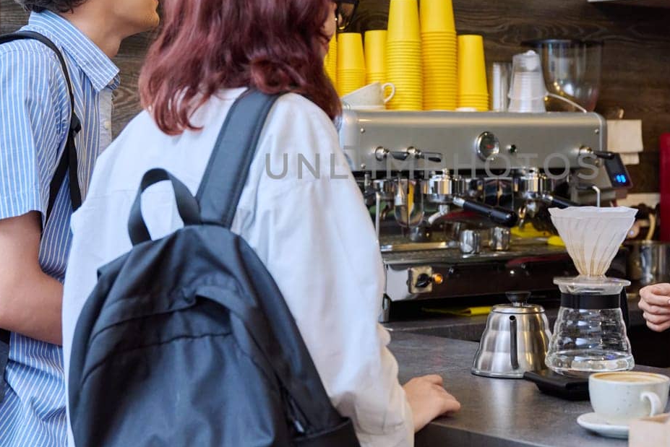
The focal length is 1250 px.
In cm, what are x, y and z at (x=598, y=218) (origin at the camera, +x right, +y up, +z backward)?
(40, 1, -189)

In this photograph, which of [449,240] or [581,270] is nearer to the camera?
[581,270]

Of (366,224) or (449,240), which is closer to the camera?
(366,224)

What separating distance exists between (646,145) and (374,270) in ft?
9.34

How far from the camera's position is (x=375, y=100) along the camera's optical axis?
3.06 metres

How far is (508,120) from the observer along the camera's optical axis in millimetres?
3185

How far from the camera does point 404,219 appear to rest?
3026mm

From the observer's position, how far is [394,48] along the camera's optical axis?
3.20 metres

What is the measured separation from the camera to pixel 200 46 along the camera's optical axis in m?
1.43

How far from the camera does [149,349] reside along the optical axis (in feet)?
4.53

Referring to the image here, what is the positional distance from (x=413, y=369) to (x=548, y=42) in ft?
5.28

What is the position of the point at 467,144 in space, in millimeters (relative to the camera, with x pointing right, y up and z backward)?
(331, 196, -3111)

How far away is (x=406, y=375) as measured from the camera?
2.10 meters

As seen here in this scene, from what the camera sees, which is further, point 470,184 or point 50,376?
point 470,184

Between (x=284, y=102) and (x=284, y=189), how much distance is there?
11 cm

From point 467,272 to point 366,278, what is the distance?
166cm

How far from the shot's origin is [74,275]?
1503 mm

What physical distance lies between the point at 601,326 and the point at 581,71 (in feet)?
5.63

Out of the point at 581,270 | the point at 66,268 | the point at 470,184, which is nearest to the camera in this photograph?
the point at 66,268

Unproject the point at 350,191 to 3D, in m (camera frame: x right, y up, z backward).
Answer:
(0.02, 0.04, -1.39)

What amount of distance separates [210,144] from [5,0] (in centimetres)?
168

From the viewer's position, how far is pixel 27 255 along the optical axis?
1.68m

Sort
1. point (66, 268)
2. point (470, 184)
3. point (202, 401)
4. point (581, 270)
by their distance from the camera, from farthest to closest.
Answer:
1. point (470, 184)
2. point (581, 270)
3. point (66, 268)
4. point (202, 401)
